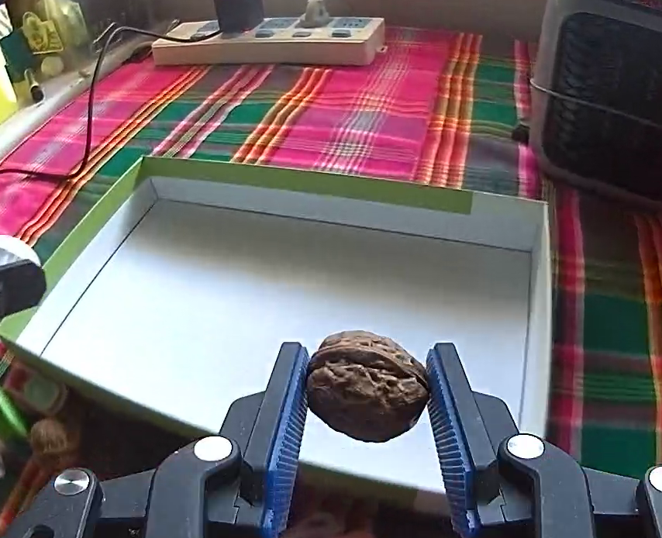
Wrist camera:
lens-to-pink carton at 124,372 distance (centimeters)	No pink carton visible
the walnut at 367,385/the surface at 265,341 closer to camera	walnut at 367,385
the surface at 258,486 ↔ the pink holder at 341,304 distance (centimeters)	No pink holder visible
